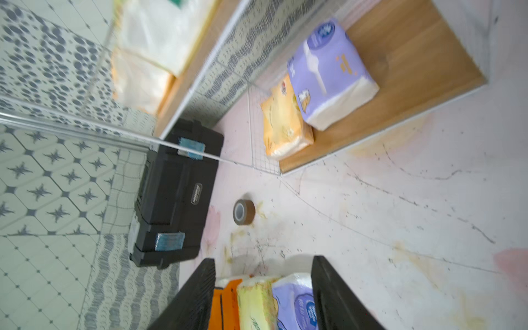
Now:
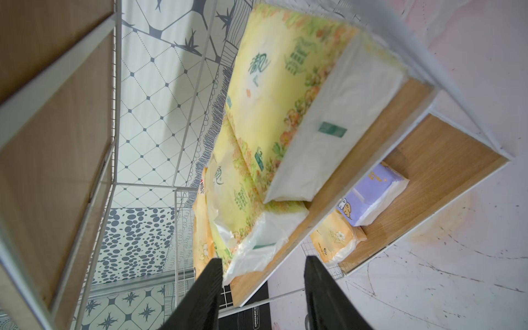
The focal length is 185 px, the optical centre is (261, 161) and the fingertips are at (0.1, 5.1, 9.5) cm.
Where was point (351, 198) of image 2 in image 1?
[313, 89]
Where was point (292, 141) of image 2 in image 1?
out of view
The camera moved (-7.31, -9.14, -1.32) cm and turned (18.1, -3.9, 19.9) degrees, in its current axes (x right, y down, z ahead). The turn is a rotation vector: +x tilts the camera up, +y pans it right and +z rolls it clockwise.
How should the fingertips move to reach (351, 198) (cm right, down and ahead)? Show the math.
In image 1: (313, 89)
Lens distortion: small, but non-square pixels can throw off triangulation
Depth by eye: about 30.3 cm
Right of the camera: about 14.7 cm
Down from the camera: about 5.7 cm
From the fingertips = (right, down, depth) - fingertips = (14.7, 5.7, 30.3) - (0.1, 5.1, 9.5) = (14.6, 0.6, 20.8) cm
Is that point where the fingertips would close? no
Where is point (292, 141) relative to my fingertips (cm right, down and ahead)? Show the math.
In image 1: out of view, so can't triangulate
Depth by eye: about 9.4 cm
Right of the camera = (x - centre x) * depth / focal length = (292 - 261) * 9.4 / 185 = 1.6 cm
Down from the camera = (y - centre y) * depth / focal length = (141 - 161) * 9.4 / 185 = -1.0 cm
From the fingertips = (right, down, depth) - fingertips = (1.6, -1.0, 9.4) - (0.1, 5.1, 9.5) = (1.5, -6.1, -0.1) cm
Is that point where the fingertips would close? no
